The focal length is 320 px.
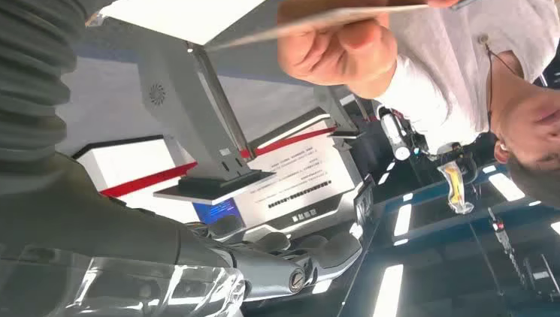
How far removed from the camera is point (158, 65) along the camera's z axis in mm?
1401

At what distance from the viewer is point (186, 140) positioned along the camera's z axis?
1386 millimetres

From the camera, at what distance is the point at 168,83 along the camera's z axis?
1377 mm

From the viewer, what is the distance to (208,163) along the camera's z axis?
1.356 metres

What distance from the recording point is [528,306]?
5.079 ft
